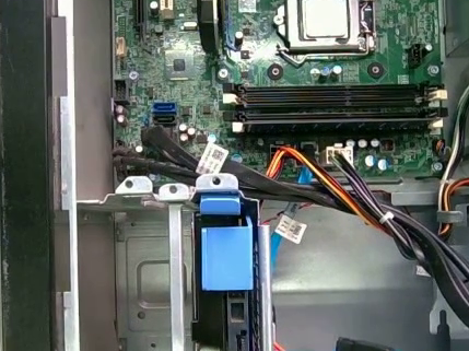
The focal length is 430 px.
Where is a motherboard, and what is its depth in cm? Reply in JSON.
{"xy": [315, 47], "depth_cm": 31.8}
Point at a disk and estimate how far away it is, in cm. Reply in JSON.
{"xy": [226, 255], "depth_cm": 17.9}
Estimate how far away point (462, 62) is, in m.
0.333
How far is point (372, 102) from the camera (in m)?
0.315
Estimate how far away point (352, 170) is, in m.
0.277
